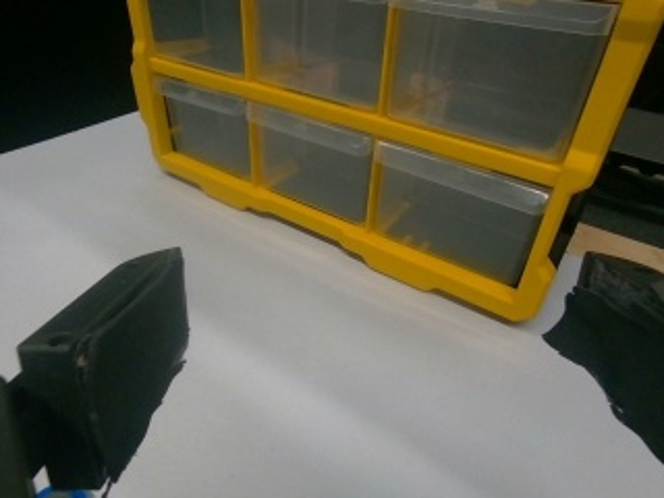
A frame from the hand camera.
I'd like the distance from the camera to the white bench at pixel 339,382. Looks like 28cm.
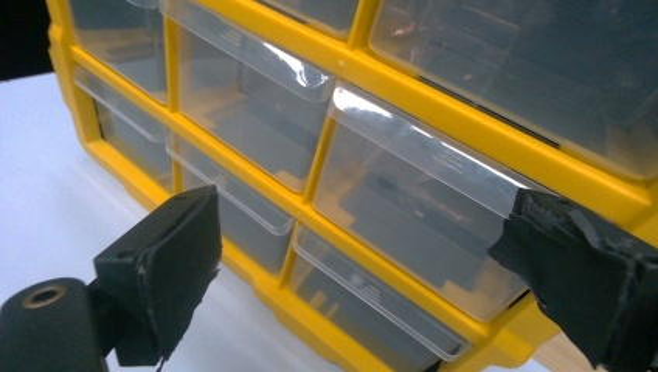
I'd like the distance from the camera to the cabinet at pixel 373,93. Looks like 14cm.
